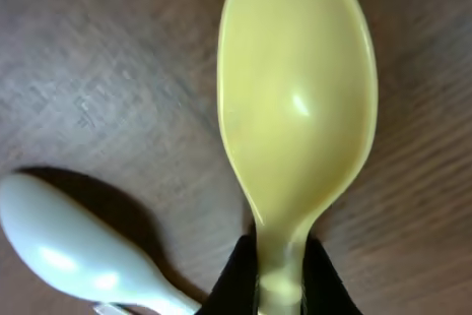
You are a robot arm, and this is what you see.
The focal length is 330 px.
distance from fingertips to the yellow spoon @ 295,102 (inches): 1.9
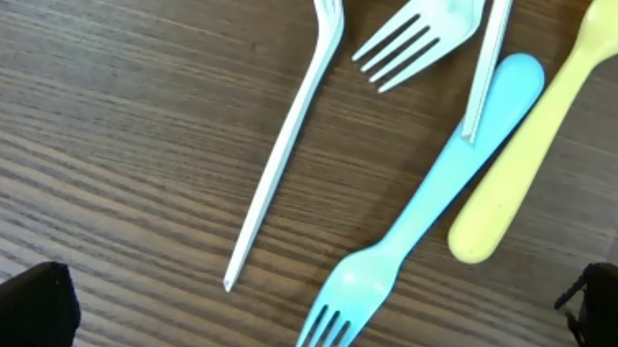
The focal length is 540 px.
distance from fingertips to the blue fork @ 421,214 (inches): 5.3
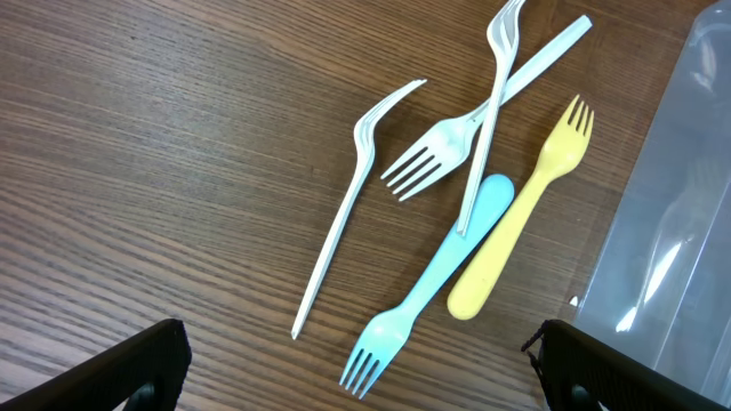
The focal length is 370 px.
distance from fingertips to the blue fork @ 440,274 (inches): 5.3
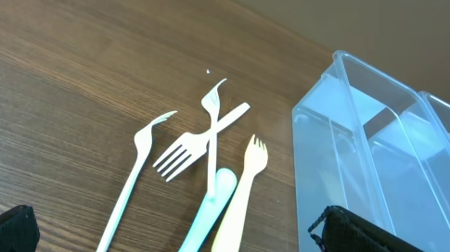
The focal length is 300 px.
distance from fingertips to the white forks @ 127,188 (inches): 6.0
